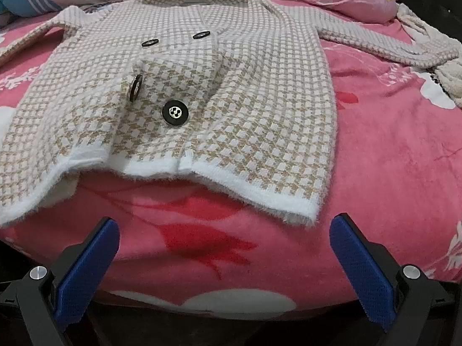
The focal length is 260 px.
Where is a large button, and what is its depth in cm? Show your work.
Pixel: (174, 113)
Opposite edges: (162, 113), (188, 113)
Size in pixels = 188 - 162 = 26 px
True size ≈ 2.7 cm
Distance from the camera = focal length * true size / size in pixels = 260 * 2.7 / 26 = 27.0 cm
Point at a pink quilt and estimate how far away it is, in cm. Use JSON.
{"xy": [419, 179], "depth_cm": 23.5}
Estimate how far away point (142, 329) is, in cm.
53.5
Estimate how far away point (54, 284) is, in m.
0.06
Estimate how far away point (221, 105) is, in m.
0.28
